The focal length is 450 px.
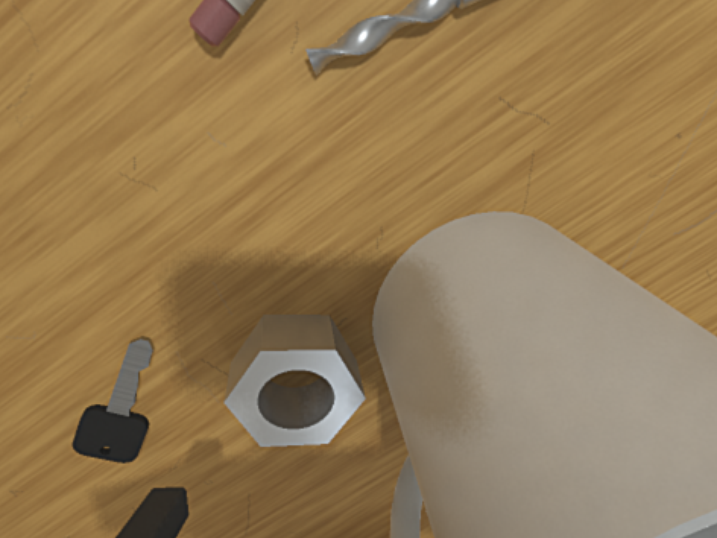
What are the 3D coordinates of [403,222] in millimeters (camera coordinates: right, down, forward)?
(14, -15, 143)

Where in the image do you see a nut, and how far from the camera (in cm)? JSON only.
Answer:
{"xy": [293, 405], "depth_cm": 15.7}

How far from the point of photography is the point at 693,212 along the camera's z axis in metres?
0.157

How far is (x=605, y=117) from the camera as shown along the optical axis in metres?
0.138

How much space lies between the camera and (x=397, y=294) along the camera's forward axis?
0.138 meters

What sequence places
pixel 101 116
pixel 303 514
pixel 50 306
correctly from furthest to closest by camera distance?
pixel 303 514 > pixel 50 306 > pixel 101 116

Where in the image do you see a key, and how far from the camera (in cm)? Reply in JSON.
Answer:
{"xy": [117, 414], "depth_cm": 15.6}

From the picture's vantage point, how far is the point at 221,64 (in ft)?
0.380

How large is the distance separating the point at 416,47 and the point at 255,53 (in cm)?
4.3

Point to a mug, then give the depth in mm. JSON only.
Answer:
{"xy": [553, 403], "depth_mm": 77}

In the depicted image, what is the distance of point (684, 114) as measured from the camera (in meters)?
0.141

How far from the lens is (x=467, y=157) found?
5.38 inches

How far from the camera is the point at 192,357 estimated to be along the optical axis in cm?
15.4

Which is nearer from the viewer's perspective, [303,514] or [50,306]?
[50,306]

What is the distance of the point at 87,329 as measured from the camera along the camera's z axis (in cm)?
14.3

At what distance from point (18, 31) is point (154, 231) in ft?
0.186

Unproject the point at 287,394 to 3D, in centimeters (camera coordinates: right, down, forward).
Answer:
(-2.5, 4.5, 16.2)

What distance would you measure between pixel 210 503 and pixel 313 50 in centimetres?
17.6

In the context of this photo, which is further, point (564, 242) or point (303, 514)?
point (303, 514)

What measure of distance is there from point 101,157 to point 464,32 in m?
0.104
